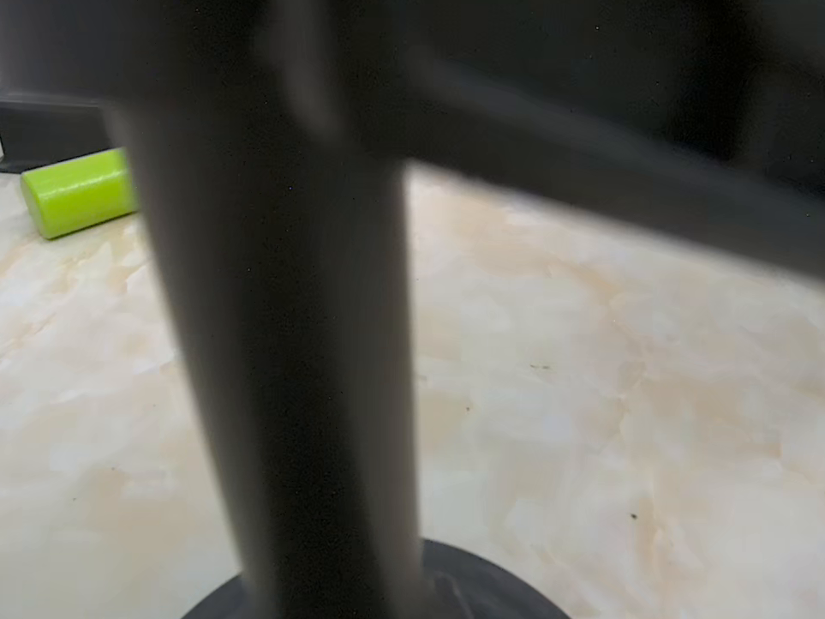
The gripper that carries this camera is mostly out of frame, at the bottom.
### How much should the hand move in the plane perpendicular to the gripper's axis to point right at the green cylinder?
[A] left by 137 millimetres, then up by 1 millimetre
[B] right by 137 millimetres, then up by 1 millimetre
A

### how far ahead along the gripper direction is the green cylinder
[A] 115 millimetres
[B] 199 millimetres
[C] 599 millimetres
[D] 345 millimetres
B

